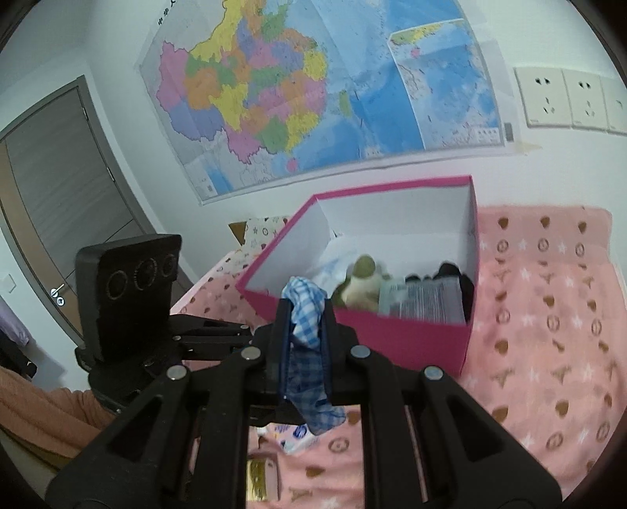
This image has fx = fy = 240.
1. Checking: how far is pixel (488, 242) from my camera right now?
0.299 meters.
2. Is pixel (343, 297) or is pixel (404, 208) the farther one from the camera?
Pixel (404, 208).
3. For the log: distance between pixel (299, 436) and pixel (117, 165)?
1.645 meters.
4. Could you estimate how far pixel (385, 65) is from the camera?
0.266 meters.
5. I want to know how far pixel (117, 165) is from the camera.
1.113 meters.
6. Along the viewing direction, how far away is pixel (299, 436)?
0.186 meters.
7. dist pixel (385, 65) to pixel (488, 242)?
0.312 meters.
